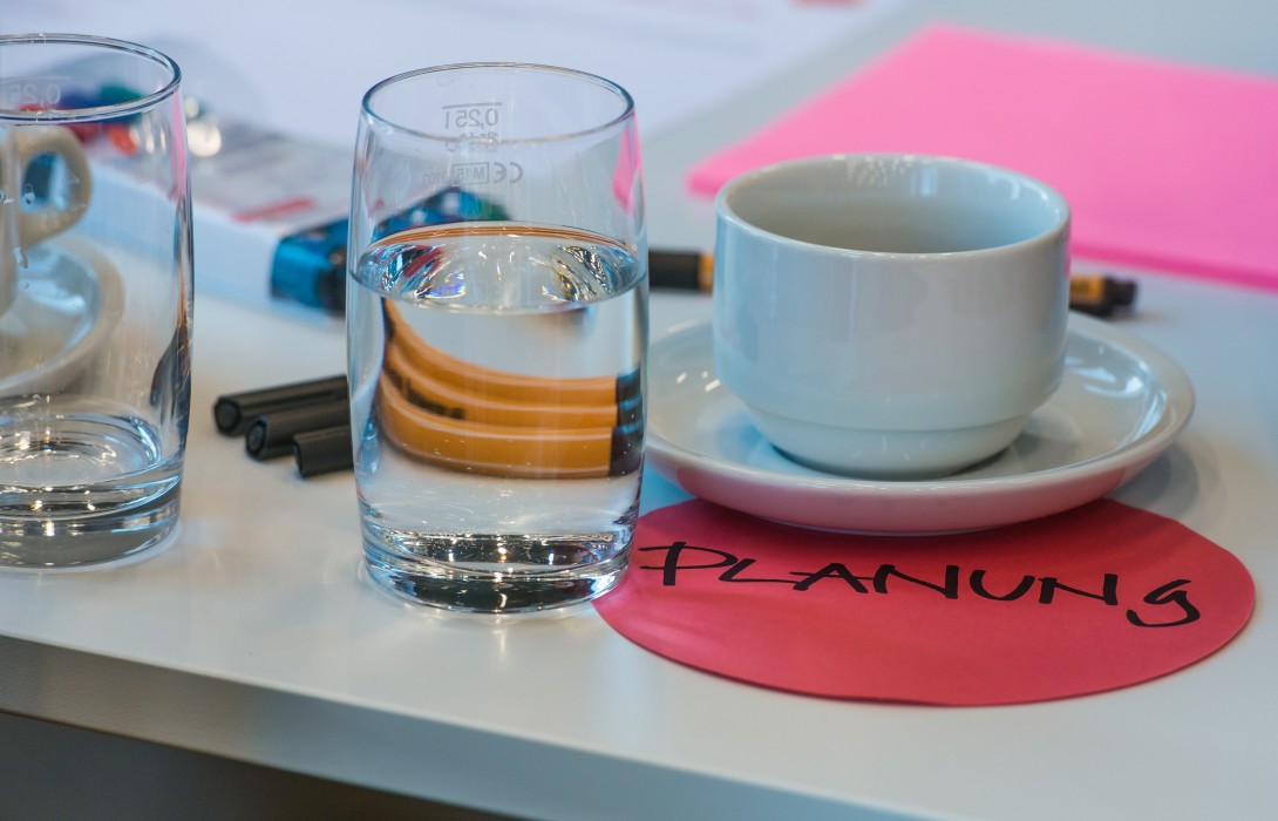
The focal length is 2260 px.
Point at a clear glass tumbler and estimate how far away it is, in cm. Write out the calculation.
Location: (496, 337)
Edge pixels: (496, 65), (500, 609)
Apparent span = sqrt((500 - 496)^2 + (609 - 65)^2) = 544 px
True span ≈ 12.2 cm
Distance = focal length * true span / apparent span = 2260 * 12.2 / 544 = 50.7 cm
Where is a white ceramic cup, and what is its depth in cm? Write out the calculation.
Location: (890, 310)
Edge pixels: (713, 299), (1066, 314)
Apparent span = sqrt((1066 - 713)^2 + (314 - 299)^2) = 353 px
True span ≈ 8.5 cm
Distance = focal length * true span / apparent span = 2260 * 8.5 / 353 = 54.4 cm
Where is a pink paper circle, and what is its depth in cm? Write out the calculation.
Location: (933, 603)
Edge pixels: (596, 603), (1250, 608)
Apparent span = sqrt((1250 - 596)^2 + (608 - 603)^2) = 654 px
True span ≈ 15.0 cm
Distance = focal length * true span / apparent span = 2260 * 15.0 / 654 = 51.8 cm
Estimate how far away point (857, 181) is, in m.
0.599
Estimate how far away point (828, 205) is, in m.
0.598
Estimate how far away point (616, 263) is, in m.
0.510
